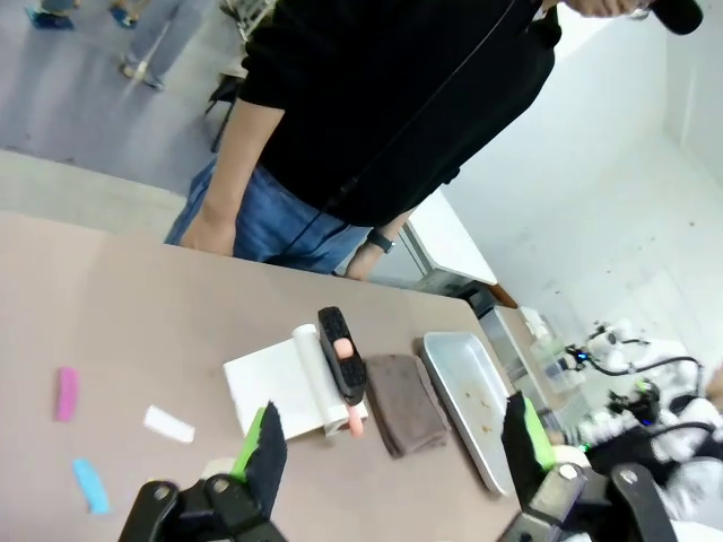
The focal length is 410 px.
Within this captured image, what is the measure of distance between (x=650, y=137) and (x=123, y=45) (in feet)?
14.085

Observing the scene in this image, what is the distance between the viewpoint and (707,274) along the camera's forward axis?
2637mm

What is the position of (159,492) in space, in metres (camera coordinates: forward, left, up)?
(0.082, 0.051, -0.049)

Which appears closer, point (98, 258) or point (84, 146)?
point (98, 258)

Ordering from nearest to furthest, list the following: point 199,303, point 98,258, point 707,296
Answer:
point 98,258 → point 199,303 → point 707,296

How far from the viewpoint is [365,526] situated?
17.36 inches

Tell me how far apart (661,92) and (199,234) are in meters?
3.749

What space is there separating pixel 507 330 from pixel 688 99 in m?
2.628

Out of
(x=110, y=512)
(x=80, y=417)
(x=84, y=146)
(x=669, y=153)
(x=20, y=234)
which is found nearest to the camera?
(x=110, y=512)

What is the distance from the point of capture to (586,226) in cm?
336.2

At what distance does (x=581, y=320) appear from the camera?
3.302 metres

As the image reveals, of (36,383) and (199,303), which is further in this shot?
(199,303)

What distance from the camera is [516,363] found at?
1.858 meters

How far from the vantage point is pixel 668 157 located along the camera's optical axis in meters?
2.912

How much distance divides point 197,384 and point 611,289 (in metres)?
3.613

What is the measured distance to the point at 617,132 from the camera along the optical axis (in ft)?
9.490

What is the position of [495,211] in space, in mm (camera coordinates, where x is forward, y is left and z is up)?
(3467, -1114, 726)

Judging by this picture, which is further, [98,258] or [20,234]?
[98,258]

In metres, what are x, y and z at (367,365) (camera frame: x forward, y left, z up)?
(0.610, 0.004, -0.109)

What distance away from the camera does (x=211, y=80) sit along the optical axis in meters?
2.401

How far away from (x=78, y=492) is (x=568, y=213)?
3964 mm

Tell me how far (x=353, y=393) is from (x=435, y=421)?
349 millimetres

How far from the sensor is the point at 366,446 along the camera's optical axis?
526mm
